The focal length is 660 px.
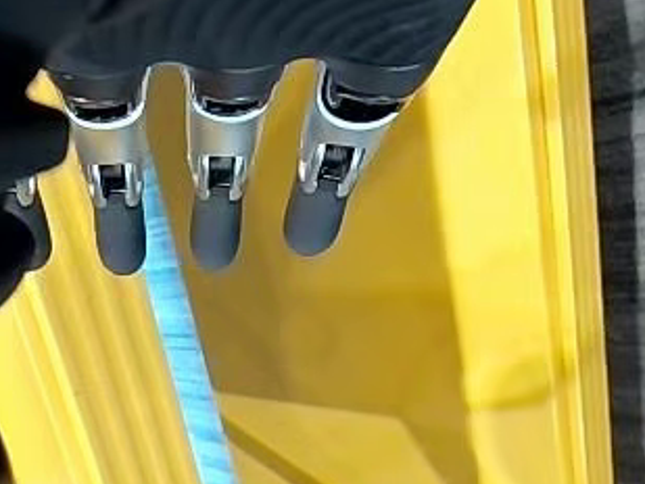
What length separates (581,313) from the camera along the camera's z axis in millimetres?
512

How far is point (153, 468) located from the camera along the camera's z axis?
0.244 metres

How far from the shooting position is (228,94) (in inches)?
5.34

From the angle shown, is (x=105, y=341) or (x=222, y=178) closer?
(x=222, y=178)

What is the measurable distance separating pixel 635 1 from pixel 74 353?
1.907 feet

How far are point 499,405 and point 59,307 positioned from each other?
0.422 metres

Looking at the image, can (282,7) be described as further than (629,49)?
No

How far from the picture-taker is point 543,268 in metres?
0.503

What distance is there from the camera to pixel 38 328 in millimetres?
220

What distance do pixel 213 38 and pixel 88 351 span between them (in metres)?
0.161

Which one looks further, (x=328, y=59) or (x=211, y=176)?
(x=211, y=176)

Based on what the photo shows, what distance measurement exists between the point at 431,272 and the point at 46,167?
0.511 metres

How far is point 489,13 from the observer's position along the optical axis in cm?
49.0

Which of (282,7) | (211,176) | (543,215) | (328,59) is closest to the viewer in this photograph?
(282,7)

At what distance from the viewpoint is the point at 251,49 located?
10.0 cm

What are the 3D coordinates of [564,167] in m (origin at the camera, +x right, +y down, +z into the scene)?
(0.154, -0.044, 0.490)

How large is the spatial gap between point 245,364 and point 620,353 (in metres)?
0.375

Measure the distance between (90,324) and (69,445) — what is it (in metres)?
0.049

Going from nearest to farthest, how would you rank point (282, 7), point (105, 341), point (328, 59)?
point (282, 7) → point (328, 59) → point (105, 341)

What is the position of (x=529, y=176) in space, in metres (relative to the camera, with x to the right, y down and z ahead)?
(0.134, -0.040, 0.496)

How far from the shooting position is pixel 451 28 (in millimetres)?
115

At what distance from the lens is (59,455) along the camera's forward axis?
23.4cm

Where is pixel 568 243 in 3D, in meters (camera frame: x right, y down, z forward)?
(0.162, 0.005, 0.496)
